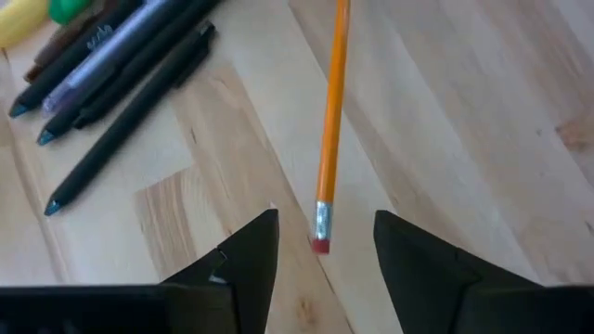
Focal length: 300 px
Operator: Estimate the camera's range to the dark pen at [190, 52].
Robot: The dark pen at [190, 52] sits about 17.3 cm away.
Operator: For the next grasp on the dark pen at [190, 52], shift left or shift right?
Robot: Left, judging by the image.
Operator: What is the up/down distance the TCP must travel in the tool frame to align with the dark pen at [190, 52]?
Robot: Should be 6.0 cm up.
